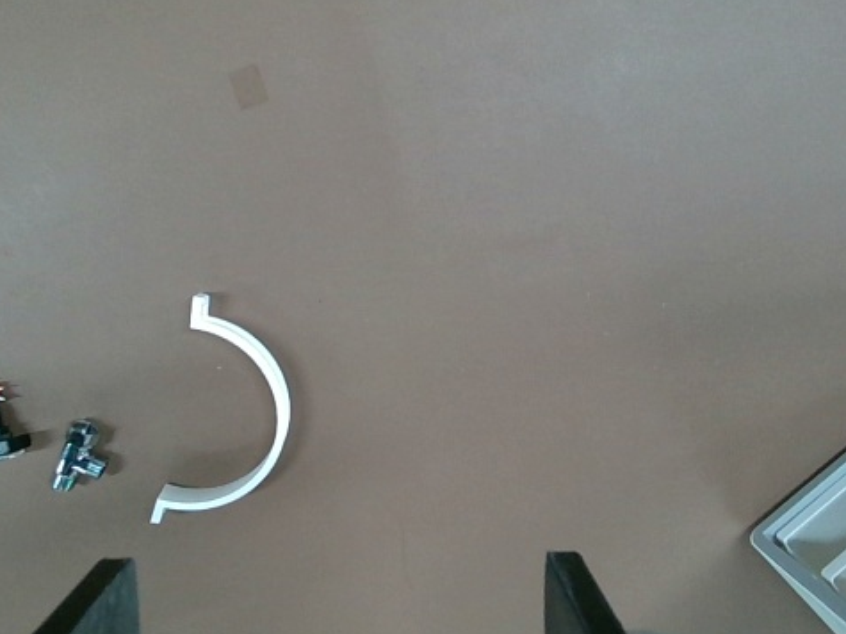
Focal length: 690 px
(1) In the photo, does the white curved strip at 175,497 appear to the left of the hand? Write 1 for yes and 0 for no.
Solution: 1
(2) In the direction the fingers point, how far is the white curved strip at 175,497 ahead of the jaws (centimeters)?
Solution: 39.3
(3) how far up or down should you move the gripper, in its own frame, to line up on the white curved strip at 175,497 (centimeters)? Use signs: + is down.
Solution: 12.7
